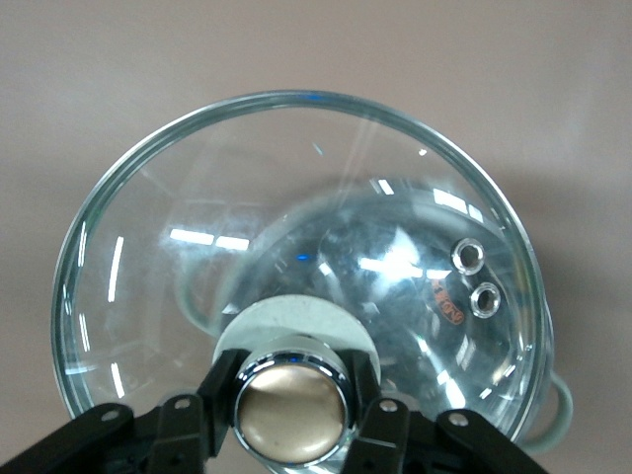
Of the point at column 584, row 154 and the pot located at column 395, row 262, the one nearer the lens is the pot located at column 395, row 262.
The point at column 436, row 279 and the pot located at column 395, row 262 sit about 0.024 m from each other.
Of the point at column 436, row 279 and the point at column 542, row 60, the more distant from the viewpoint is the point at column 542, row 60.
